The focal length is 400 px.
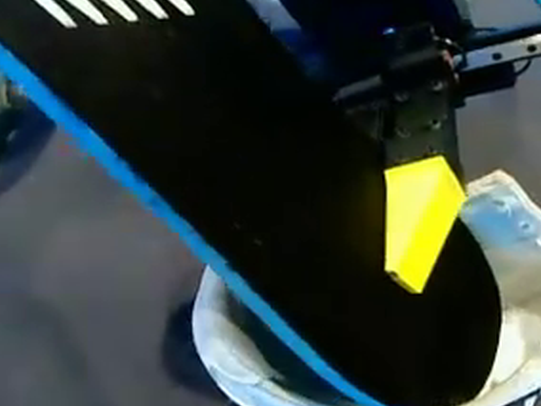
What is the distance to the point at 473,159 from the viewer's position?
28.8 centimetres

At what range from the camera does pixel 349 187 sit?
112 mm

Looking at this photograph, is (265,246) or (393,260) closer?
(265,246)

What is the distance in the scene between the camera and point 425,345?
117 mm

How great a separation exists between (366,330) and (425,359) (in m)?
0.03

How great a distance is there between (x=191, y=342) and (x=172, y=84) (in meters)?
0.19

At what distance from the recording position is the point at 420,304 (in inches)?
4.74

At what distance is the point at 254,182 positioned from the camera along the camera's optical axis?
8.9 cm

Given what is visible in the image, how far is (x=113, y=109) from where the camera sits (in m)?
0.07

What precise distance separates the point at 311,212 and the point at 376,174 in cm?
3.5

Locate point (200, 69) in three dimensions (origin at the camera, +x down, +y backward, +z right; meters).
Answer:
(-0.029, -0.085, -0.017)

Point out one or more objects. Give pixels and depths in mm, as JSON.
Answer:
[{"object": "blue-edged black insole", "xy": [202, 130], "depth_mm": 82}]

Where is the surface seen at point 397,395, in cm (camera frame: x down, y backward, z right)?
(5.5, -10.2, 3.4)

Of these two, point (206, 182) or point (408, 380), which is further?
point (408, 380)

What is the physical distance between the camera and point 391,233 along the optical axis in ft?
0.38

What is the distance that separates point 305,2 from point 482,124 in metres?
0.23

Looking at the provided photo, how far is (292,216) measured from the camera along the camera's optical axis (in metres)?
0.09

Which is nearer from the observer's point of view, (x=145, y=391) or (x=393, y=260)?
(x=393, y=260)
